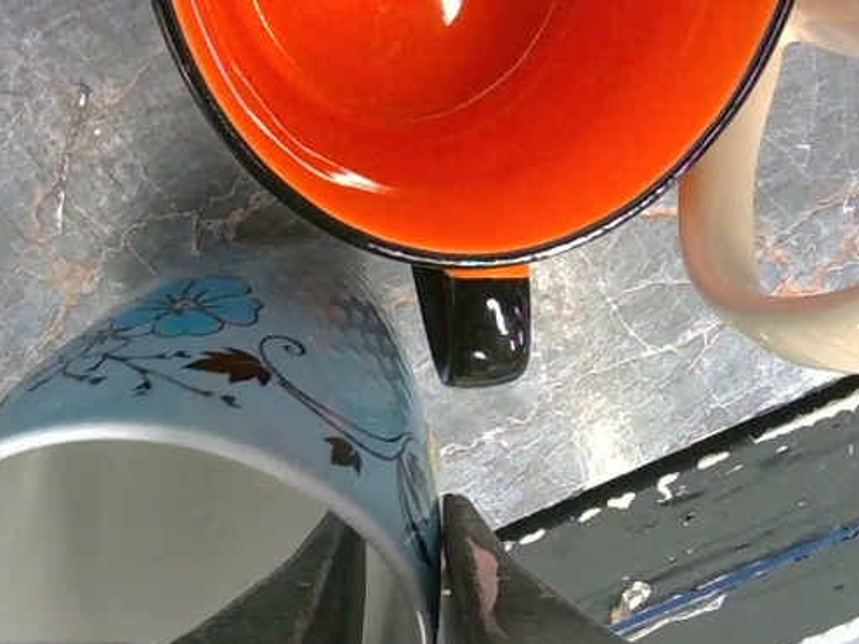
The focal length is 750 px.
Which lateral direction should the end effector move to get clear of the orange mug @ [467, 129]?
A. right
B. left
B. left
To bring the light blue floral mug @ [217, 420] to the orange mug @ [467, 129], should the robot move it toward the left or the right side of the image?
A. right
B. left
A. right
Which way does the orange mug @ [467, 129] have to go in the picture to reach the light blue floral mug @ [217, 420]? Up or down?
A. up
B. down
B. down
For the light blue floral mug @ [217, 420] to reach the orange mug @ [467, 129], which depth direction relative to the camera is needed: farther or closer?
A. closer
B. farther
B. farther
